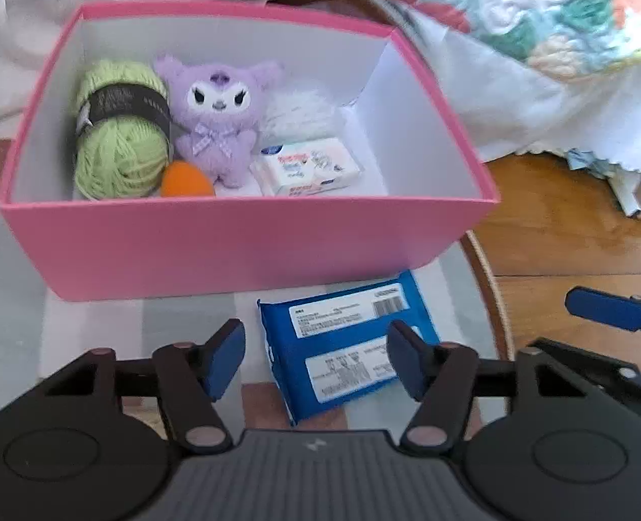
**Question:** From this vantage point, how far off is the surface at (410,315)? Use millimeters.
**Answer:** About 261 millimeters.

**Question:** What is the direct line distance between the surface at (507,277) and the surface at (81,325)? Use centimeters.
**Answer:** About 37.5 centimeters.

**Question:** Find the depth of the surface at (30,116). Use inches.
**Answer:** About 5.5 inches.

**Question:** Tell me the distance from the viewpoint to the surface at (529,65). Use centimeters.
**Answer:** About 29.3 centimeters.

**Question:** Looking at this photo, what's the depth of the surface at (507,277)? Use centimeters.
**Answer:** About 35.4 centimeters.

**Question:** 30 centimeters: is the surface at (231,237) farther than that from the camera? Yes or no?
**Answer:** No.

